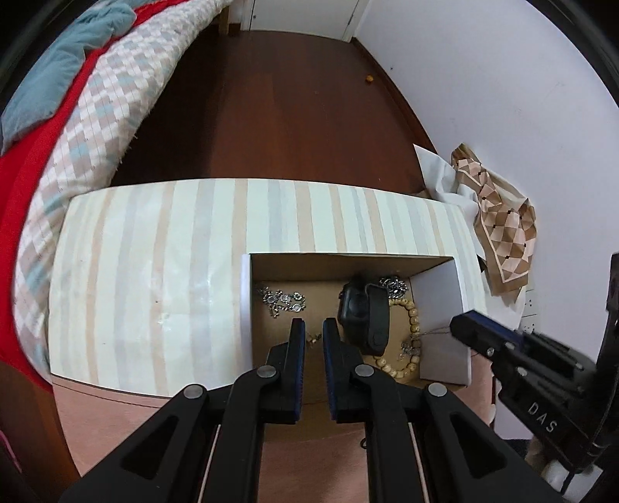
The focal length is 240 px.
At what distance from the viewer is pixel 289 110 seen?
2.925 ft

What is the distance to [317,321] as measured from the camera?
0.210m

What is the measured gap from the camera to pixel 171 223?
0.659 feet

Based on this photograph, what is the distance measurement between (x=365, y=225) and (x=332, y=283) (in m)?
0.078

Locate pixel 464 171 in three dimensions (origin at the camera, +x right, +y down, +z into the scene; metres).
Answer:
(0.530, -0.318, 0.655)

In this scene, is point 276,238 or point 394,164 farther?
point 394,164

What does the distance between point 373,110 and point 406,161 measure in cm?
36.1

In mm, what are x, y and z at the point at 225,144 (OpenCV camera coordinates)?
(-317, -436, 757)

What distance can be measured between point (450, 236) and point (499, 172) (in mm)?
681

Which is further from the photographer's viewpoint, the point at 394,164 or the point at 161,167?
the point at 394,164

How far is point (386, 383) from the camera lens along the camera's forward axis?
0.234 feet

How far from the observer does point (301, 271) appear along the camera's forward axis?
185mm

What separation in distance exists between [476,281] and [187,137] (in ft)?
3.212

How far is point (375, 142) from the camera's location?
0.956m

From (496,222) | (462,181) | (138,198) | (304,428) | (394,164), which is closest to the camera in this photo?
(304,428)

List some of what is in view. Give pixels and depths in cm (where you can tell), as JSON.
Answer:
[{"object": "small gold earring", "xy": [313, 338], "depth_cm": 20.5}, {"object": "black watch", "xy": [363, 313], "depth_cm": 18.3}, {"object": "silver chain", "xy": [282, 299]}, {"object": "wooden bead bracelet", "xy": [412, 321]}, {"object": "open cardboard box", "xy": [248, 309], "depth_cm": 13.1}]

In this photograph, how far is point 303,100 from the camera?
0.936 metres

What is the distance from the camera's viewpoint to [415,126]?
1027 millimetres
